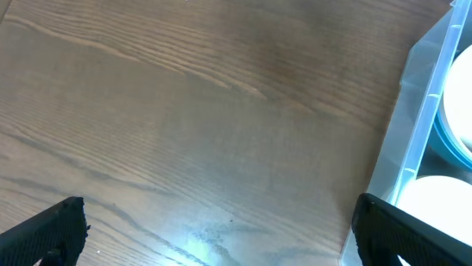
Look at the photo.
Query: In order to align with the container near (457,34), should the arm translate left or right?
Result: Right.
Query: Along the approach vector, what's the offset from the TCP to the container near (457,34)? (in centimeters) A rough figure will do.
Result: 21 cm.
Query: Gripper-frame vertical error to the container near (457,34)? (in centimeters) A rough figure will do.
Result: Up 2 cm.
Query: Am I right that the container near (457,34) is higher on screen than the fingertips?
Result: Yes.
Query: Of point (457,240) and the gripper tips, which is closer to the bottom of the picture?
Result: Point (457,240).
